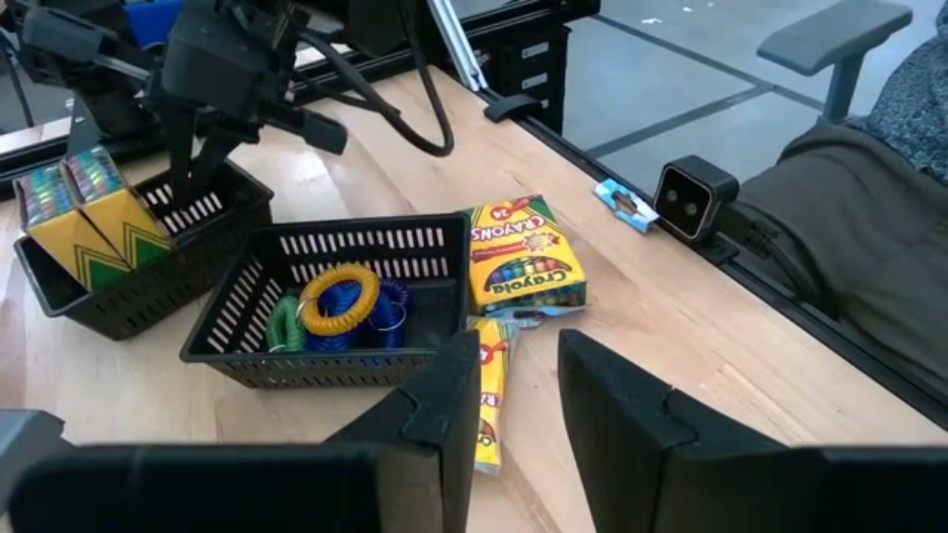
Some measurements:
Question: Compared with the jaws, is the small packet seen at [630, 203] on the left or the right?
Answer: Right, no doubt.

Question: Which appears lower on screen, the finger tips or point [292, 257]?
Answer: In the shot, the finger tips appear lower than point [292, 257].

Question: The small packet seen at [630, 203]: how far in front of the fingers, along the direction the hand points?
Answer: That'd be 28.6 cm.

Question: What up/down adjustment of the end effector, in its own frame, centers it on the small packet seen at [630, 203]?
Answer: Move 2.5 cm down.

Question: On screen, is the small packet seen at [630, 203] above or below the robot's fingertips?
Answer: In the image, the small packet seen at [630, 203] is above the robot's fingertips.

